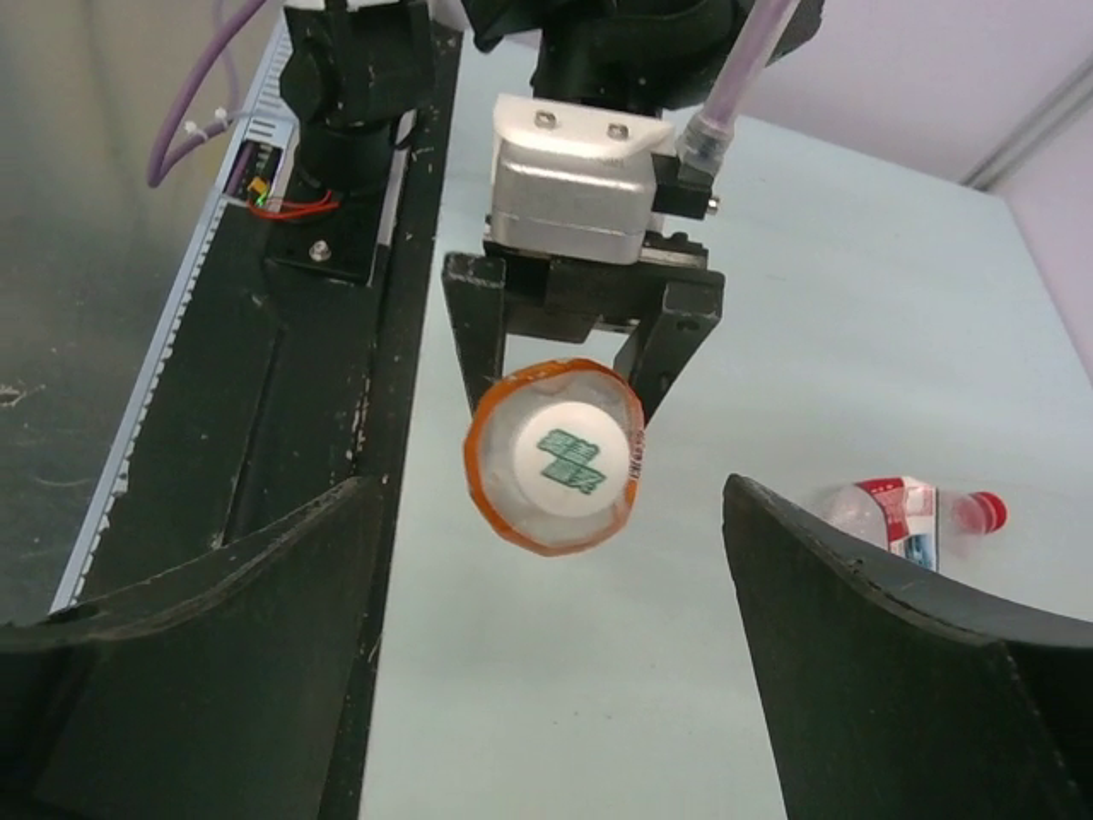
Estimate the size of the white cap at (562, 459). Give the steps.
Real span ≈ 3.0 cm
Endpoints: (513, 459), (629, 459)
Span in pixels = 629 − 513 = 116 px
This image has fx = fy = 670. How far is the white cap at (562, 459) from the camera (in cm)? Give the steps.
Depth = focal length × real span ÷ span in pixels = 670 × 3.0 ÷ 116 = 17.3 cm
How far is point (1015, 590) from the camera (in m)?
0.530
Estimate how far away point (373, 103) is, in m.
0.418
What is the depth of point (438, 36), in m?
0.661
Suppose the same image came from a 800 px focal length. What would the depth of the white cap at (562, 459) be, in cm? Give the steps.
Depth = focal length × real span ÷ span in pixels = 800 × 3.0 ÷ 116 = 20.7 cm
